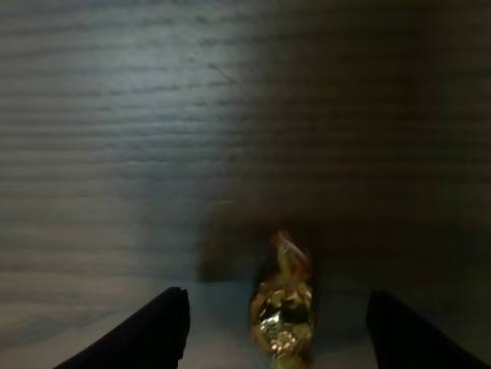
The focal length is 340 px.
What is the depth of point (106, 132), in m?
0.096
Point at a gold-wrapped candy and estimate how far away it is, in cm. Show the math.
Location: (280, 303)
Edge pixels: (252, 299), (311, 299)
Apparent size = 311 - 252 = 59 px
Actual size ~ 1.7 cm
Depth = focal length * actual size / apparent size = 340 * 1.7 / 59 = 9.8 cm
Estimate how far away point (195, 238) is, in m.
0.104
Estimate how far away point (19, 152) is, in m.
0.097
